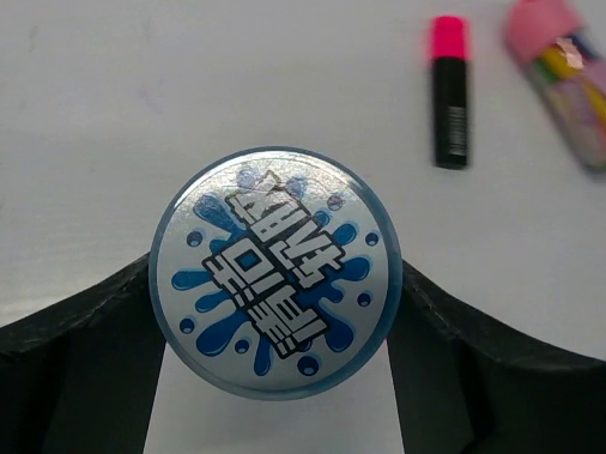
Calculate the distance from the spot at pixel column 333, row 359 to the spot at pixel column 41, row 296.
(A) 5.7 cm
(B) 18.3 cm
(C) 8.4 cm
(D) 12.4 cm

(B) 18.3 cm

What distance separates the spot at pixel column 410, row 395 from the camera?
(A) 16.9 cm
(B) 11.1 cm
(C) 7.3 cm

(B) 11.1 cm

Which one is less deep in the scene, the spot at pixel column 346, row 121 or the spot at pixel column 284, row 388?
(A) the spot at pixel column 346, row 121
(B) the spot at pixel column 284, row 388

(B) the spot at pixel column 284, row 388

For this photo, is the spot at pixel column 333, row 359 or the spot at pixel column 41, row 296 closer to the camera?
(A) the spot at pixel column 41, row 296
(B) the spot at pixel column 333, row 359

(B) the spot at pixel column 333, row 359

For this image, determine the depth of the spot at pixel column 82, row 363.
(A) 8.4 cm
(B) 13.6 cm

(A) 8.4 cm

